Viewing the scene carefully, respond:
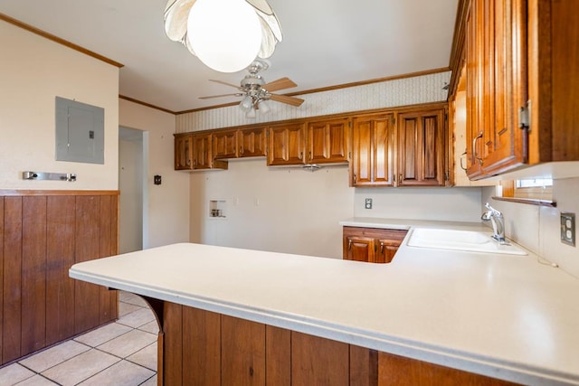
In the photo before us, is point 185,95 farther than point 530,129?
Yes

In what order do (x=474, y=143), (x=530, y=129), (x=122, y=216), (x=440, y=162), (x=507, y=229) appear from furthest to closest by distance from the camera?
(x=122, y=216) → (x=440, y=162) → (x=507, y=229) → (x=474, y=143) → (x=530, y=129)

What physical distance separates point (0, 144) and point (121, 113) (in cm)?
176

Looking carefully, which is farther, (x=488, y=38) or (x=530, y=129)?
(x=488, y=38)

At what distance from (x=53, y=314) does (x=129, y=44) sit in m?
2.39

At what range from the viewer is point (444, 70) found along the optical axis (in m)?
2.81

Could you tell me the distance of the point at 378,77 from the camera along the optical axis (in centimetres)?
304

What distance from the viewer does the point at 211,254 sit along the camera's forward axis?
1299 millimetres

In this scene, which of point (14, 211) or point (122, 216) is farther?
point (122, 216)

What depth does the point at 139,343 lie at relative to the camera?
2332 mm

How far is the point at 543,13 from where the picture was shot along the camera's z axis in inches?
22.9

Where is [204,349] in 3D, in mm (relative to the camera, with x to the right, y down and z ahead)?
(-355, 649, 1129)

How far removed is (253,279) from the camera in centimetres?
94

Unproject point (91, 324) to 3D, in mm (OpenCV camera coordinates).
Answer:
(-1854, 1239, 2553)

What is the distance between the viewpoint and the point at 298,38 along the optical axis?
2273 mm

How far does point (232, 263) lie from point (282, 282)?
32 cm

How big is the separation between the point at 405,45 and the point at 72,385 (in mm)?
3630

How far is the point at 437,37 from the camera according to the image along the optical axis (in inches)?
89.3

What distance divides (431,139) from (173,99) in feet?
10.9

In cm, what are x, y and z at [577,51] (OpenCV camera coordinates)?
(60, -30, 57)

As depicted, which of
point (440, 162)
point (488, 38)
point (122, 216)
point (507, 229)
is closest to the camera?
point (488, 38)

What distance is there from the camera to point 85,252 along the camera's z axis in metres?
2.51

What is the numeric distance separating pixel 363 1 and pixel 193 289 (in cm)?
207
